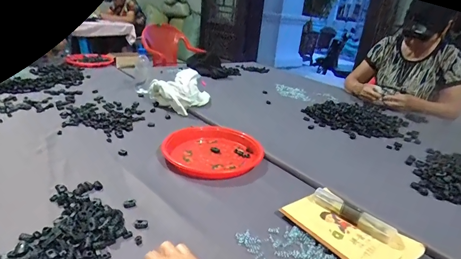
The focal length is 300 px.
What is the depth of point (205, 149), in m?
0.740
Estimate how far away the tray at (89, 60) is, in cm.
165.7
